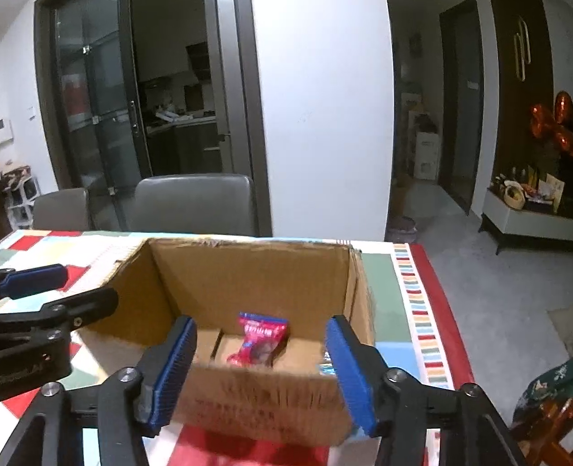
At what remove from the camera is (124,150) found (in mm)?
1489

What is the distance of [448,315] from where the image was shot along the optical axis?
1.194 ft

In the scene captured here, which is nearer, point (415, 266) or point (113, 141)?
point (415, 266)

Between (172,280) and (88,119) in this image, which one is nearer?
(172,280)

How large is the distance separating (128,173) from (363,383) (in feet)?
6.121

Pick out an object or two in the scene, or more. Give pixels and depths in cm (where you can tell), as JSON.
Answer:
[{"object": "low cabinet", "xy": [547, 218]}, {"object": "pink snack packet", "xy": [262, 334], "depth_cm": 31.1}]

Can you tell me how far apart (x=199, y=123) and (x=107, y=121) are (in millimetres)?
1868

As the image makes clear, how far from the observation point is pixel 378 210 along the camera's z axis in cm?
136.0

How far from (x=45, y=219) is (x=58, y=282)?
0.934 meters

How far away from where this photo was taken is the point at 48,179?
1.514 metres

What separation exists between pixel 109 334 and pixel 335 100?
3.960 ft

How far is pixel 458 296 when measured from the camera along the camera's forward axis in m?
1.389

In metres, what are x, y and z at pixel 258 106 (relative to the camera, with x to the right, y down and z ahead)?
(-0.120, -0.583, 1.192)

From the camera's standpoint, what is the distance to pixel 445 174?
292.0 cm

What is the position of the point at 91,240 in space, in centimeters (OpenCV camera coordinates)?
(-53.6, 1.6, 63.5)

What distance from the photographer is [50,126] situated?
4.395ft

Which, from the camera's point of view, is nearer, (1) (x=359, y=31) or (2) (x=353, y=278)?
(2) (x=353, y=278)

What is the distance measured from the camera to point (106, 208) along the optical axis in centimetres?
171.6
